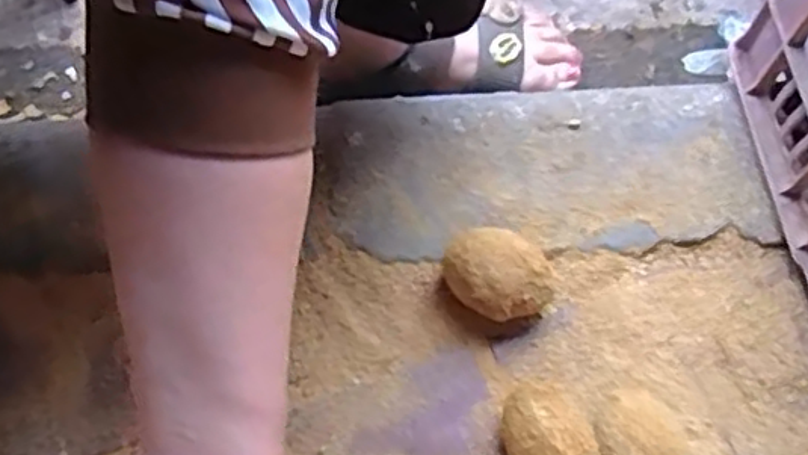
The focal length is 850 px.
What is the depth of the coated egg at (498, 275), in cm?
50.2
